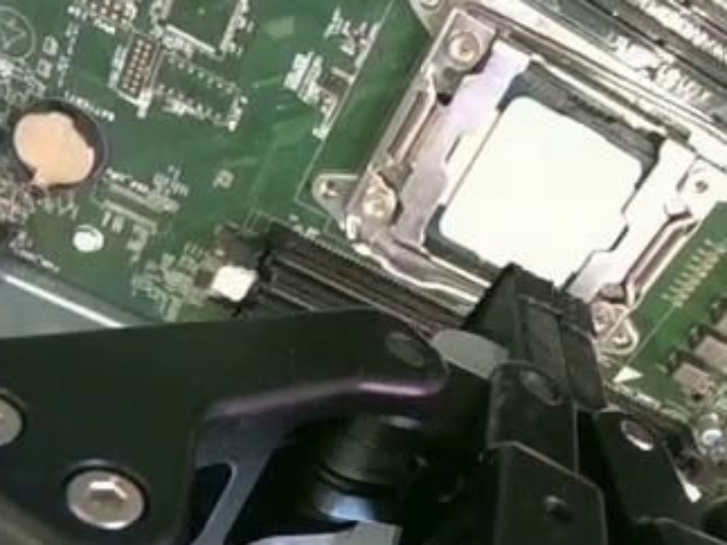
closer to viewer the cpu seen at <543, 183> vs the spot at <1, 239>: cpu seen at <543, 183>
